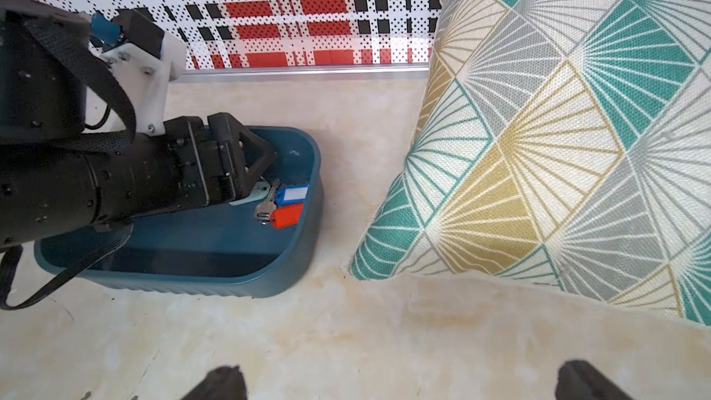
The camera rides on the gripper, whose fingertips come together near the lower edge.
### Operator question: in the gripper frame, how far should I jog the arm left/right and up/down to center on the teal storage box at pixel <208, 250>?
Left: 204 mm; down: 119 mm.

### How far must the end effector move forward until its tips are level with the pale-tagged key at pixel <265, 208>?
272 mm.

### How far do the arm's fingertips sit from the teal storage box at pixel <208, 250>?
333 mm.

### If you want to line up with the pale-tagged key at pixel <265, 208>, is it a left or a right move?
Left.

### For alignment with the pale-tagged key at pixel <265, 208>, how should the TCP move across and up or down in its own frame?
Left: 152 mm; down: 92 mm.

